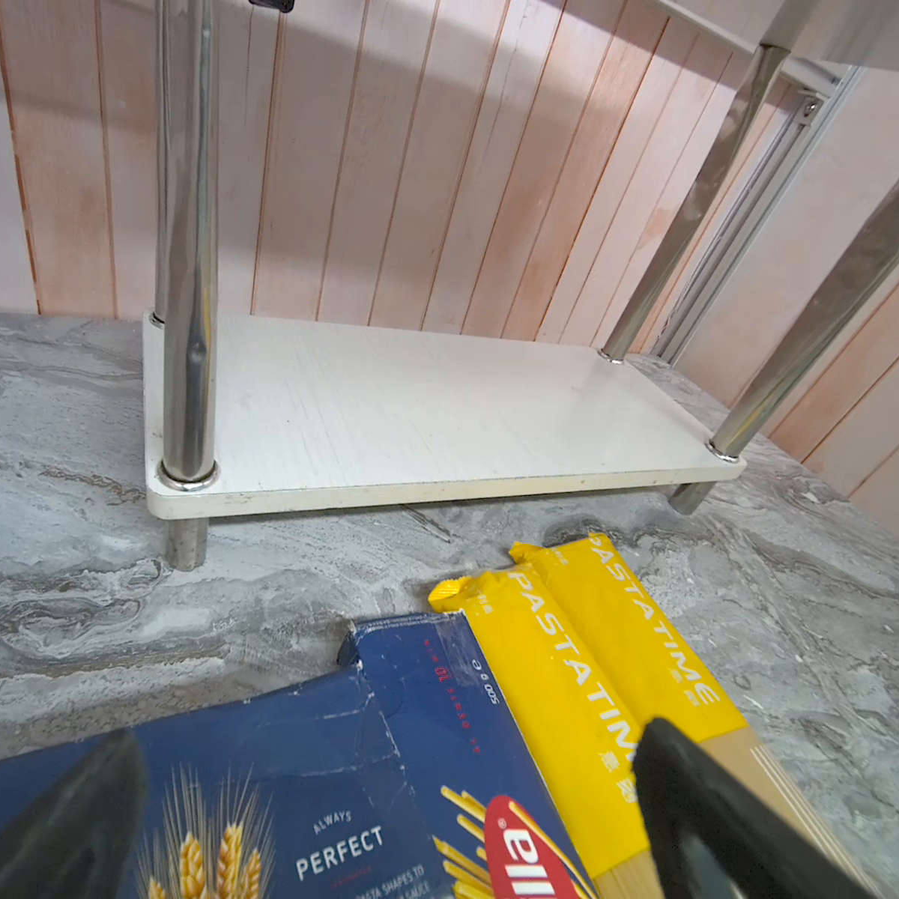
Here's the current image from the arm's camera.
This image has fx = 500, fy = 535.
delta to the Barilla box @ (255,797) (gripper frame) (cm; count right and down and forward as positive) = (-4.2, 7.1, 3.3)
